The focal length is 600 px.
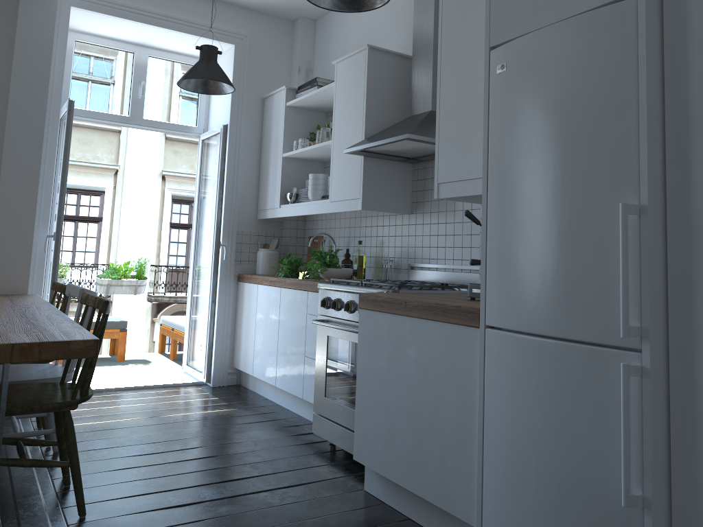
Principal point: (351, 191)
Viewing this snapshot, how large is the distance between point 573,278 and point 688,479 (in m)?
0.57

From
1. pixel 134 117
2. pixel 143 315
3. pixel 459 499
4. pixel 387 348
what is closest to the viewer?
pixel 459 499

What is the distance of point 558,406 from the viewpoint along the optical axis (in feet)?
5.83

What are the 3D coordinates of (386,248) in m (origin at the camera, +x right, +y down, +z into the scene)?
(0.24, 0.39, 4.06)

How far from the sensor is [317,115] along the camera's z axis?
16.1 feet

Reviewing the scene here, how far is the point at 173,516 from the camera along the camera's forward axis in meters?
2.36

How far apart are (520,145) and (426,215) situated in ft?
5.80

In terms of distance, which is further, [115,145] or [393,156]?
[115,145]

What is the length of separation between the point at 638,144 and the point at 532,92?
1.36 ft

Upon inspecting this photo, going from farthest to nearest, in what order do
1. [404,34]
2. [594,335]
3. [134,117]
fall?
1. [134,117]
2. [404,34]
3. [594,335]

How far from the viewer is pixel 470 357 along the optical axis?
2.14m

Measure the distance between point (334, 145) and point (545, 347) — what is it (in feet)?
7.98

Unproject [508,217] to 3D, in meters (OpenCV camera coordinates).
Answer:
(0.53, 0.09, 2.03)

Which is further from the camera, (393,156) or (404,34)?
(404,34)

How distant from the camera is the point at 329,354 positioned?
10.8 feet

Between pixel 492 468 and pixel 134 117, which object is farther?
pixel 134 117

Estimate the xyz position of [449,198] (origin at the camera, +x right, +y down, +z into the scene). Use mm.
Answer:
(470, 35, 2907)

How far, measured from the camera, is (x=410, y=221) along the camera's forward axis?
388 cm

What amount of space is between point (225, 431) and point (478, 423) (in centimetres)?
196

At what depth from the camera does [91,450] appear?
3.09 m

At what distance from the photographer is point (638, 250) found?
1637 millimetres

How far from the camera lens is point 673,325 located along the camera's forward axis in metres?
1.61

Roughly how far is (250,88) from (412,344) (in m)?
3.23
